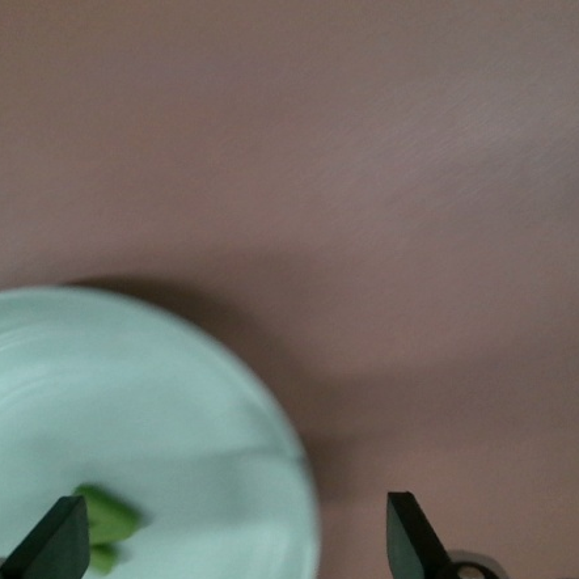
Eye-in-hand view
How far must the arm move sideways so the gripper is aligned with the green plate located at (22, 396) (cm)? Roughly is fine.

left: 9 centimetres

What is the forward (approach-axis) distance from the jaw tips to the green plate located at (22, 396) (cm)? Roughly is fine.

5 centimetres

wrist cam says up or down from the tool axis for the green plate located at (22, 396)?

up

